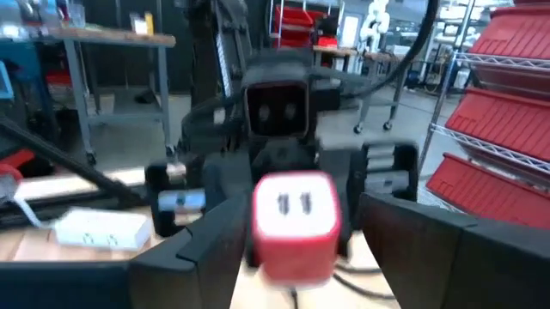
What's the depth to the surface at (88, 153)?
207.2 cm.

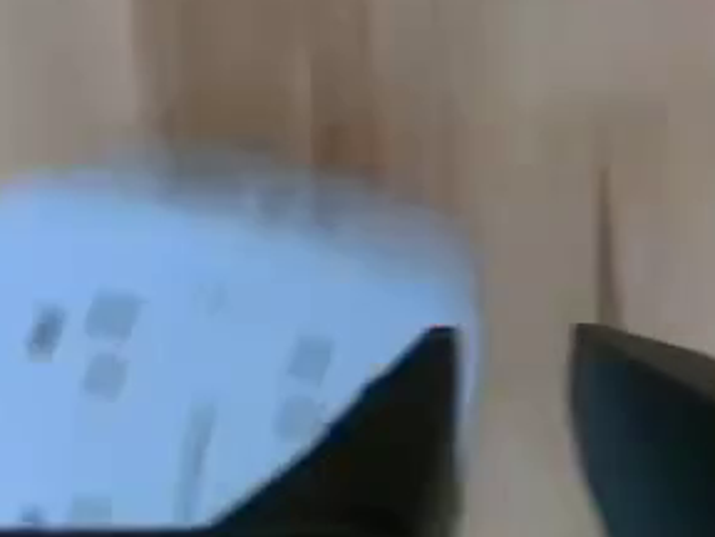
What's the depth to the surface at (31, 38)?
18.1 cm.

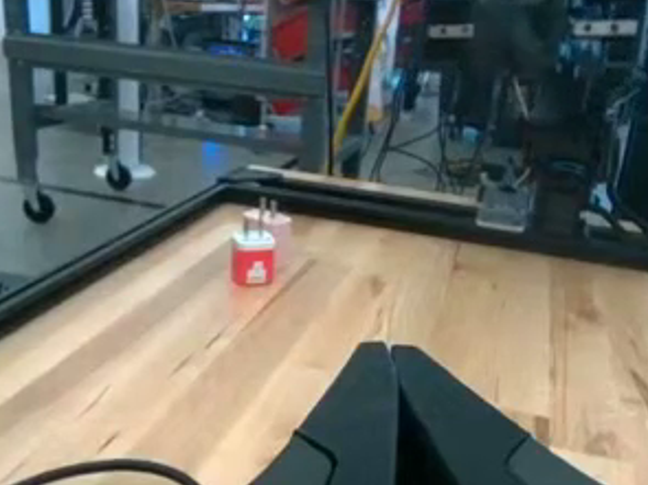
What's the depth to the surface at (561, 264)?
68.4 cm.

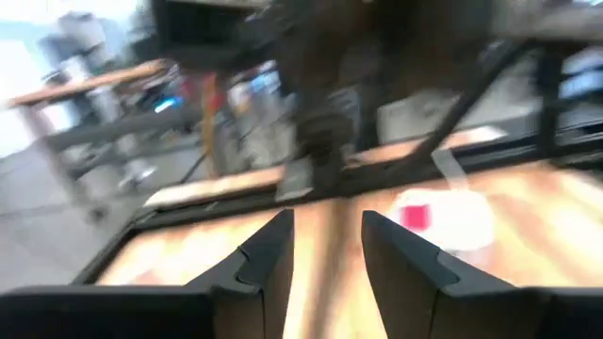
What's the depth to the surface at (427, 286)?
6.3 cm.

